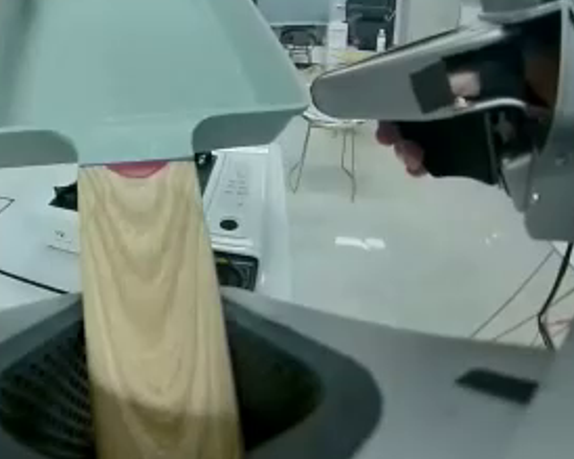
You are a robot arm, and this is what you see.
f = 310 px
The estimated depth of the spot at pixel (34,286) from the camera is 14.0 in.
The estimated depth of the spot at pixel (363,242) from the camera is 77.8 in.
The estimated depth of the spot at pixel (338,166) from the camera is 104.7 in.
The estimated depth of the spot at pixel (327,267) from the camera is 70.3 in.
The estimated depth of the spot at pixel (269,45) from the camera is 5.1 in.
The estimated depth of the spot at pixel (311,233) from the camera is 77.9 in.
